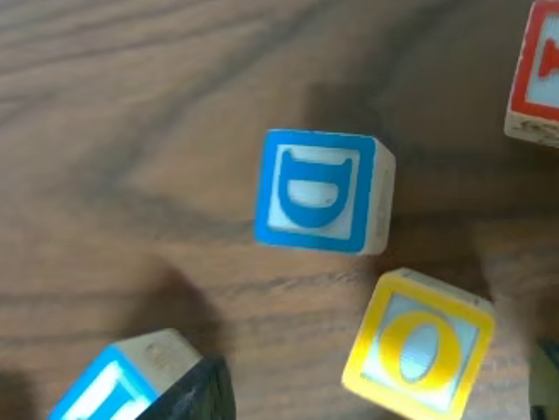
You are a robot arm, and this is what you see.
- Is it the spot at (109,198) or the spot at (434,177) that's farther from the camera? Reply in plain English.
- Between the spot at (109,198) and the spot at (434,177), the one lying at greater depth is the spot at (109,198).
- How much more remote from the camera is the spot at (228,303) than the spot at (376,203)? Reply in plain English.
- Along the optical axis, the spot at (228,303) is offset behind the spot at (376,203) by 4.1cm.
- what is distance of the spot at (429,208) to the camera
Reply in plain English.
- The scene depth at the spot at (429,208) is 16.0cm.
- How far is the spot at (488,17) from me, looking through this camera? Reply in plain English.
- From the lens, the spot at (488,17) is about 15.7cm away.
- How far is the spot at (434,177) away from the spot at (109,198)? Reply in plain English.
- Straight-line distance, the spot at (434,177) to the spot at (109,198): 11.2cm.
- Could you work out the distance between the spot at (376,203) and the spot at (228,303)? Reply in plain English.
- The direct distance between the spot at (376,203) and the spot at (228,303) works out to 6.6cm.
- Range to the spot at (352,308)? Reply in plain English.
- From where the picture was taken, the spot at (352,308) is about 16.6cm away.
